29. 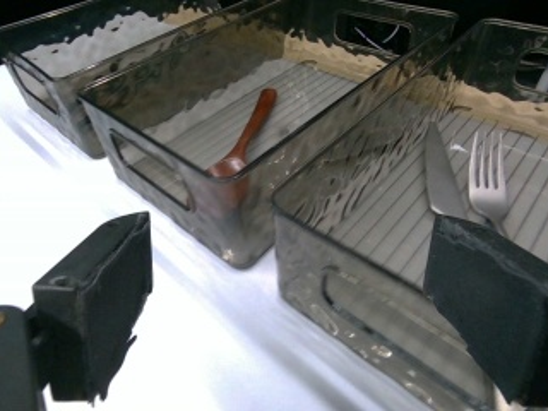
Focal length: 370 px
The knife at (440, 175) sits 11.1 in from the camera.
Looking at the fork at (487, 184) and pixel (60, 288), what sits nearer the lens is pixel (60, 288).
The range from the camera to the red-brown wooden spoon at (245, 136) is 12.2 in.
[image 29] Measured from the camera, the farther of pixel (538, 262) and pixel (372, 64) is pixel (372, 64).
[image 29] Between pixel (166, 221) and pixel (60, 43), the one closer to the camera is pixel (166, 221).
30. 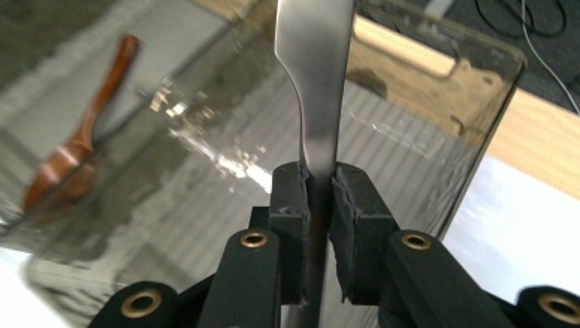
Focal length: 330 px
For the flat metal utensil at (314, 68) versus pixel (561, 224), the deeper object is pixel (561, 224).
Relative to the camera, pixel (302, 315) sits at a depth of 3.7 in.
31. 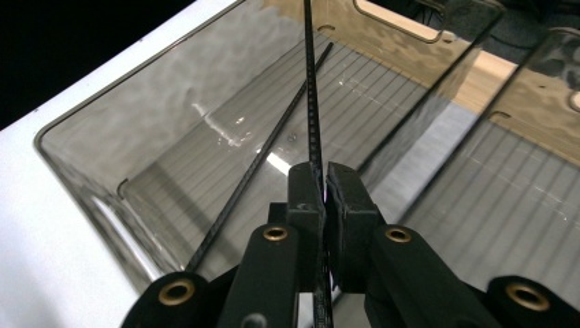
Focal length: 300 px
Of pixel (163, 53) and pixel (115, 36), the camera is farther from pixel (115, 36).
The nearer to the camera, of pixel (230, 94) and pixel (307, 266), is pixel (307, 266).
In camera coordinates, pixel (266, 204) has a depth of 8.6 in.
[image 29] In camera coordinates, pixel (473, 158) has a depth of 11.5 in.
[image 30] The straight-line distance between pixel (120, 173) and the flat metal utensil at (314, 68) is 5.4 in.
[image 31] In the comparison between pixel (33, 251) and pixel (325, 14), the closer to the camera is pixel (33, 251).
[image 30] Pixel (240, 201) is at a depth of 9.4 in.
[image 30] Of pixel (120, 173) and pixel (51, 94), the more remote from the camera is pixel (51, 94).
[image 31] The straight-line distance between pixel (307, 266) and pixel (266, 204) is 5.8 in.
